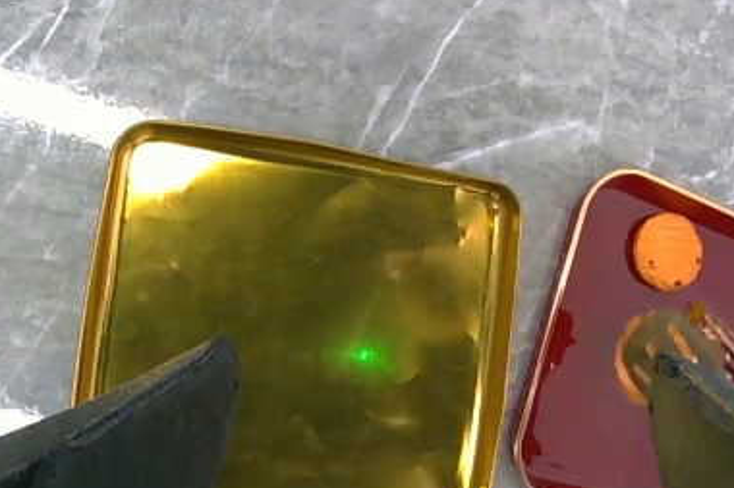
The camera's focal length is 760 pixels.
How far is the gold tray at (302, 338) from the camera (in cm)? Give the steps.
True span ≈ 18.4 cm
Edge pixels: (79, 332), (505, 393)
Span in pixels = √((505 − 79)² + (393 − 332)²) = 430 px
Distance from the camera = focal length × true span ÷ span in pixels = 760 × 18.4 ÷ 430 = 32.5 cm
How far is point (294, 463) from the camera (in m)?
0.326
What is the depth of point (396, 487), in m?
0.345
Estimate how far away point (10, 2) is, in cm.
27.7
